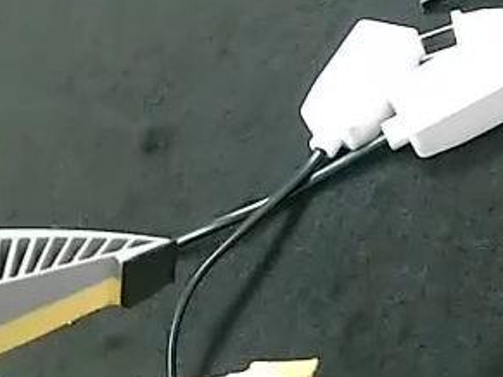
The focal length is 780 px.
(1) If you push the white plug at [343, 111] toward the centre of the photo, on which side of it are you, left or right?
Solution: right
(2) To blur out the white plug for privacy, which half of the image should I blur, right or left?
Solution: right
